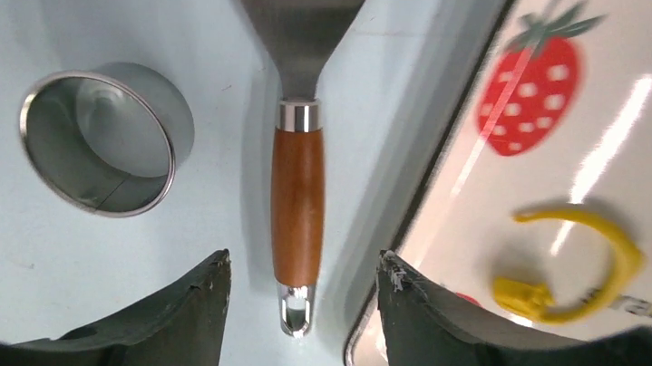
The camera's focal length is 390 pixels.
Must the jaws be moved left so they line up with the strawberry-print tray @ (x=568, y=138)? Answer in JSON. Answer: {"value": false}
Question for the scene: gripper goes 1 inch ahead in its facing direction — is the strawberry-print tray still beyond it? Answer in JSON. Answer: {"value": true}
